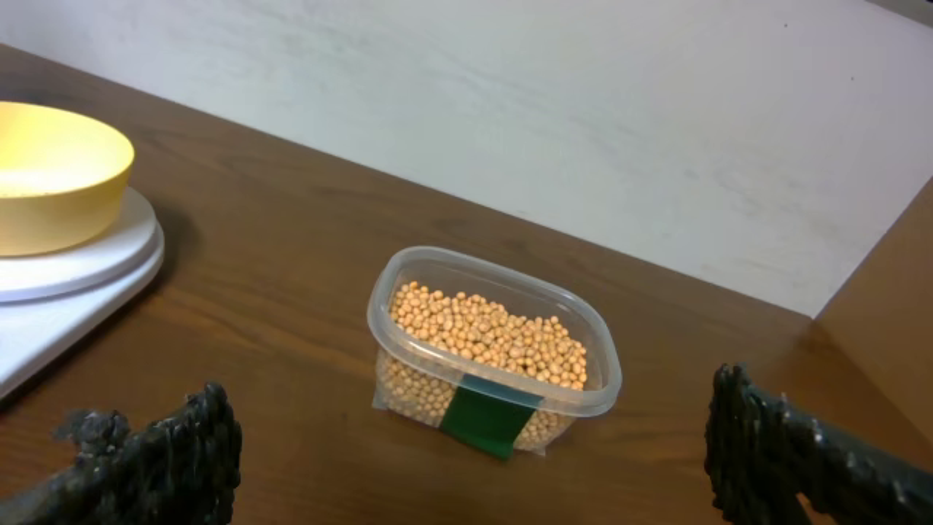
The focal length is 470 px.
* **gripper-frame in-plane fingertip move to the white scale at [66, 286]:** left by 22.2 cm, then down by 5.1 cm
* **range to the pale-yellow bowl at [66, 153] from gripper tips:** 35.8 cm
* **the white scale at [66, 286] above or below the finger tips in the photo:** above
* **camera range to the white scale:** 26.2 cm
